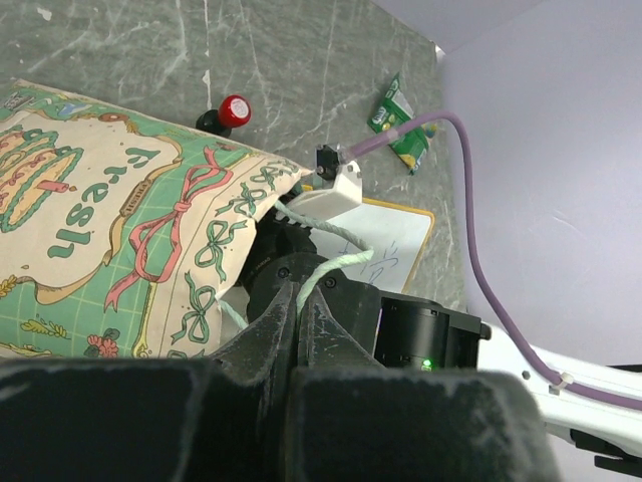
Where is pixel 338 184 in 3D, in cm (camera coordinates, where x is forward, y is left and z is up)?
(29.2, -1.4, 4.4)

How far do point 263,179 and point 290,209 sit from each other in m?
0.072

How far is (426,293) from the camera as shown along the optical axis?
779 millimetres

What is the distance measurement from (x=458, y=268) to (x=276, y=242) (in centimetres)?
67.6

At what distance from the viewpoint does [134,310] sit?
190 mm

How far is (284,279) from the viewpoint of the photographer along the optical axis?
0.218 metres

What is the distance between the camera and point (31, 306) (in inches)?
7.68

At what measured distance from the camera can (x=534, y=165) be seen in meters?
0.814

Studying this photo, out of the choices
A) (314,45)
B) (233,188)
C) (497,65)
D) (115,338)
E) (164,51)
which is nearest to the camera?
(115,338)

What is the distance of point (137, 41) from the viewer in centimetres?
45.9

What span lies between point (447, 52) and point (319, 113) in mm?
532

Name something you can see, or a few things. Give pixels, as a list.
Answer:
- pale string handle (336, 263)

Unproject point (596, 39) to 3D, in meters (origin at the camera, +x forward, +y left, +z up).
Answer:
(0.739, -0.526, 0.388)

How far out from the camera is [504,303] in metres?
0.851

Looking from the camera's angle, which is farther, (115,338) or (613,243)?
(613,243)

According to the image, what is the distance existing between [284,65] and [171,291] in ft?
1.700

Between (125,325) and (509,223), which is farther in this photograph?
(509,223)

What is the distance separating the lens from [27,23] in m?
0.388
